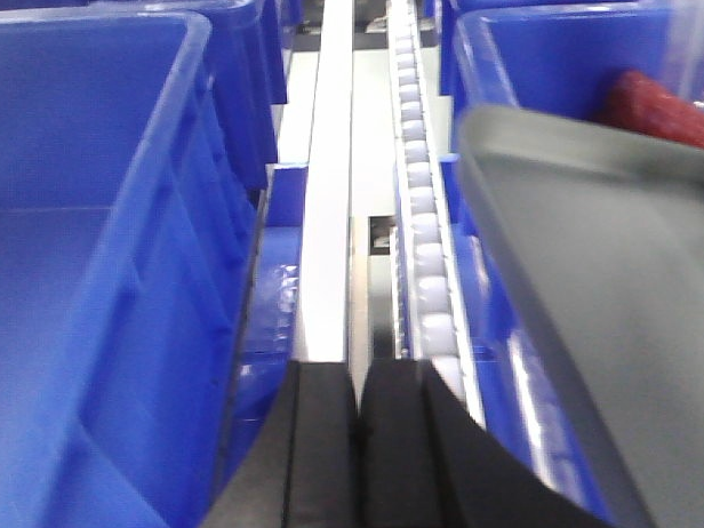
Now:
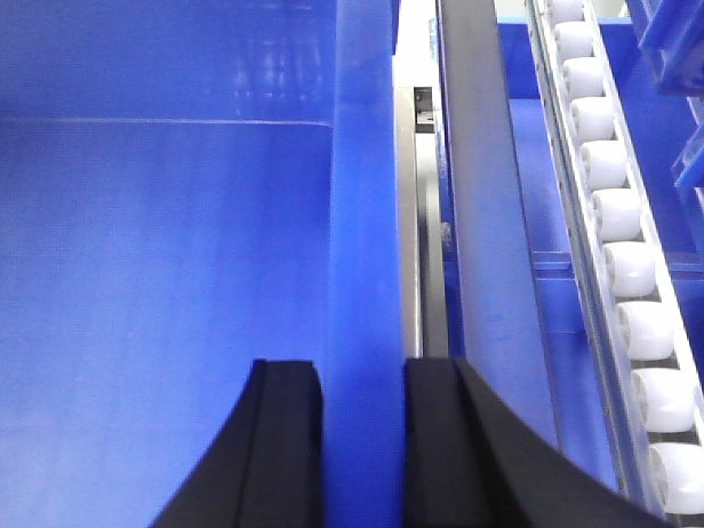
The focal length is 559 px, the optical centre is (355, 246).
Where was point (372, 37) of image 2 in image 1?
[211, 132]
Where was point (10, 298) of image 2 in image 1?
out of view
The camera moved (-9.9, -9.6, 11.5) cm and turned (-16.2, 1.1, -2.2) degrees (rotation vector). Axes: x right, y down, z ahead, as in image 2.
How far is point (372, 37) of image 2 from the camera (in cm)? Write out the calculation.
Same point in image 1: (211, 132)
Lens distortion: small
With the camera's turn undone = (211, 132) rotated by (16.2, -1.1, 2.2) degrees = (191, -56)
Disparity in x = 191 - 372 = -181 px
Pixels from centre = 191 - 355 = -164 px
Depth = (focal length × move right - pixels from centre × move ahead) / disparity = (559 × (-9.9) - (-164) × 11.5) / (-181) = (-5534.1 - (-1886)) / (-181) = -3648.1 / (-181) = 20.2 cm
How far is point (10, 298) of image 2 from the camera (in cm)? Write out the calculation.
Same point in image 1: out of view, so can't triangulate
Estimated depth ≈ 30.2 cm
